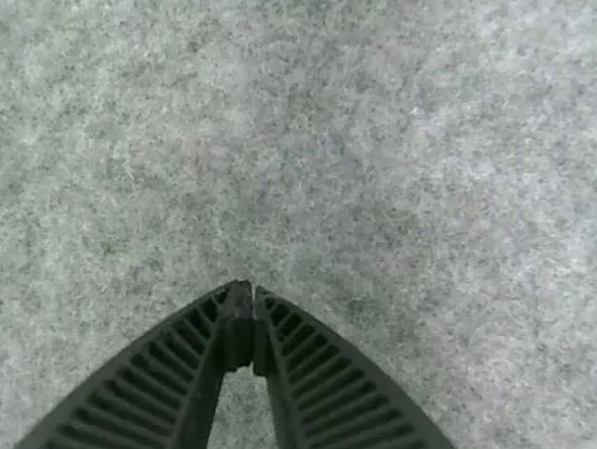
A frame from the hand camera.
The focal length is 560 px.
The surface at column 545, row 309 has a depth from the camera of 0.131 metres.
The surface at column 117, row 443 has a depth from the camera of 0.080 metres.
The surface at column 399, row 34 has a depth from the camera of 0.139 metres.
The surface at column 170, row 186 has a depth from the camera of 0.144 metres.
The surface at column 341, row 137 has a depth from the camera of 0.139 metres.
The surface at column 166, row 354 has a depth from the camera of 0.101 metres.
